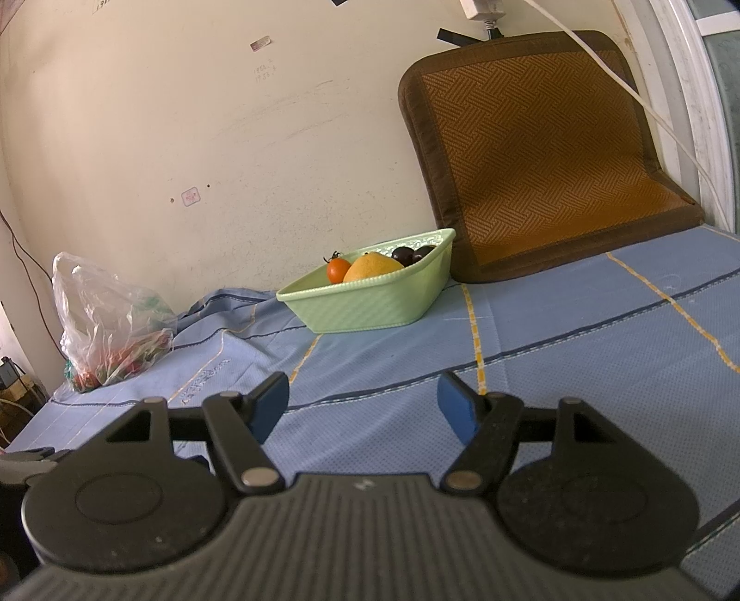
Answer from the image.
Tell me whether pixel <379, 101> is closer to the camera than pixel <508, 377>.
No

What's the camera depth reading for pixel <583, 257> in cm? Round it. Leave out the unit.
30

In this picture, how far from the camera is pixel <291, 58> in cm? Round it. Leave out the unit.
39

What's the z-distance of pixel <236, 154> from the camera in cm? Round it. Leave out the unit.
45

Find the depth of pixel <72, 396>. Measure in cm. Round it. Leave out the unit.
45

